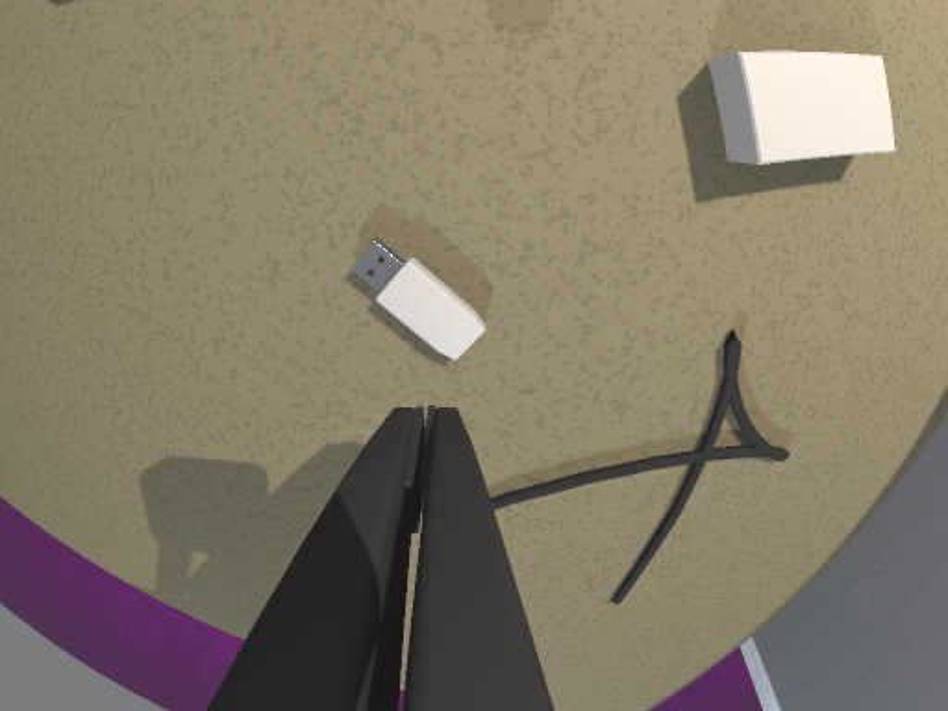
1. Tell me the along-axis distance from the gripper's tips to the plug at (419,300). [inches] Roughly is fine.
2 inches.
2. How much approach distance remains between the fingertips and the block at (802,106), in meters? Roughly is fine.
0.03 meters.
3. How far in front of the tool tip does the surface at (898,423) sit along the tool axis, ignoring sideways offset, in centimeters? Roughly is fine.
4 centimeters.
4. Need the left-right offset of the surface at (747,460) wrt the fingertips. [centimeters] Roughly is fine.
13 centimeters to the right.
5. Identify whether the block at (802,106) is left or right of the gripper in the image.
Right.
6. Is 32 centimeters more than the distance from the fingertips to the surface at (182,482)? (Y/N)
Y.
